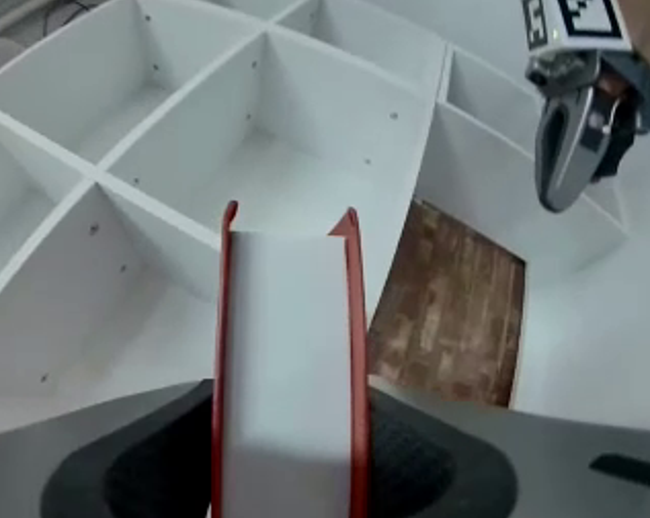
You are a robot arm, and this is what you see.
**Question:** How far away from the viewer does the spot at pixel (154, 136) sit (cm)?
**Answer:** About 33 cm

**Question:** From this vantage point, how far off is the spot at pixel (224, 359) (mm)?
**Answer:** About 100 mm

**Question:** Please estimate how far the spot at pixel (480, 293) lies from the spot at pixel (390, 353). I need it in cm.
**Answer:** About 30 cm

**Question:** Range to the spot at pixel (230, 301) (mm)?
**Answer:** About 104 mm

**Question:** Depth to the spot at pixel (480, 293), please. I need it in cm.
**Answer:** About 75 cm

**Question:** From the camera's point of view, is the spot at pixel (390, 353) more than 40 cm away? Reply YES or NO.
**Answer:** YES

